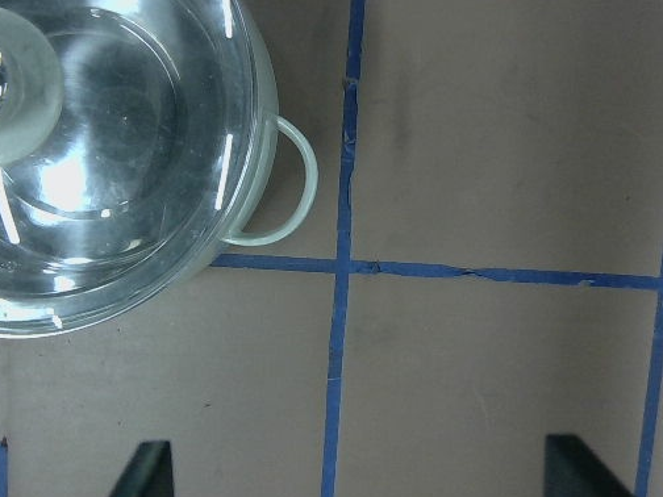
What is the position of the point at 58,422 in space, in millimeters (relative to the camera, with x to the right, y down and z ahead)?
(-202, 129, 450)

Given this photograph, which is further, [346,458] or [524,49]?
[346,458]

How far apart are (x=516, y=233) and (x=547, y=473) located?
12.41 inches

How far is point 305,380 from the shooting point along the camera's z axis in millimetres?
452

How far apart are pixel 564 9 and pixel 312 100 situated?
18.7 cm

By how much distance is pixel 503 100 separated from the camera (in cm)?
43.4

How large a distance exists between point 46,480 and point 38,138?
30.6cm

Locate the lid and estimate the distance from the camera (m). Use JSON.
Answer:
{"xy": [111, 165], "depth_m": 0.379}

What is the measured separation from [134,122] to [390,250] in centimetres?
19.6

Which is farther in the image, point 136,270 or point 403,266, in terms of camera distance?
point 403,266

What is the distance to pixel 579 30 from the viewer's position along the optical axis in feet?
1.411

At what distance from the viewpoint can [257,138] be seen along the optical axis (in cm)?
30.5

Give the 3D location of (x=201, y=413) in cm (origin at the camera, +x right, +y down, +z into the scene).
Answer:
(-9.6, 12.2, 45.3)

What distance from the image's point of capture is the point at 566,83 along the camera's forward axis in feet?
1.423

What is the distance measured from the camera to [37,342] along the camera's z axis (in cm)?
44.2

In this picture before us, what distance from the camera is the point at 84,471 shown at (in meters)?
0.455

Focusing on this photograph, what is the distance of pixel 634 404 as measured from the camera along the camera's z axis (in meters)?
0.463

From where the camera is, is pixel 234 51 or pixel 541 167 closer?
pixel 234 51
